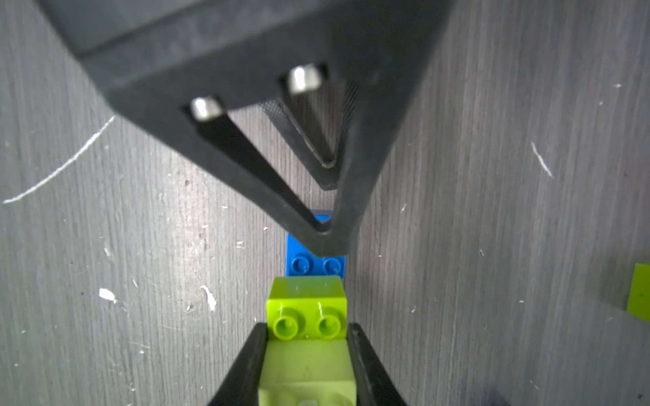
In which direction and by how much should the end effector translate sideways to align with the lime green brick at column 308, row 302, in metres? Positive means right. -0.003
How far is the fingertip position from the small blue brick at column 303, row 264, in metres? 0.032
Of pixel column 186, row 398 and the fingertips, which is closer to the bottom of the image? pixel column 186, row 398
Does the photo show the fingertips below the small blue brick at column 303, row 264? yes
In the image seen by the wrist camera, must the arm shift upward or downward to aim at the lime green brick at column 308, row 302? up
